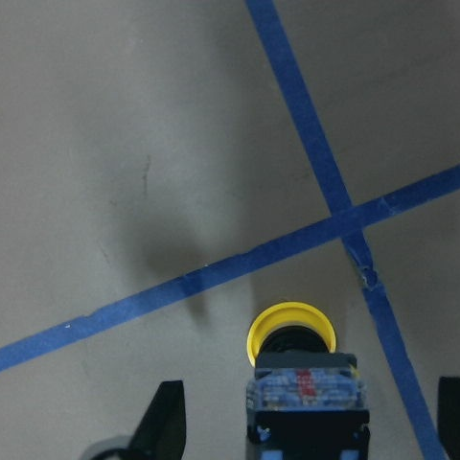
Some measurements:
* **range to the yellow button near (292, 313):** 0.19m
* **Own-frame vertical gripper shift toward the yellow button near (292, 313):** up
